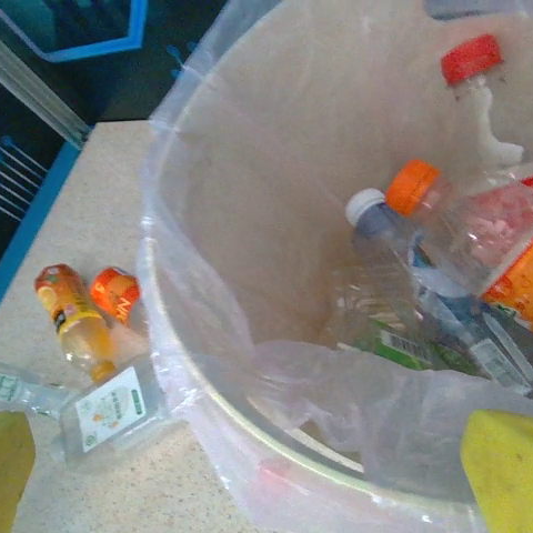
hand right of the thin plastic liner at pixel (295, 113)? no
Considering only down and up in the image, which one backs the gripper off from the thin plastic liner? down
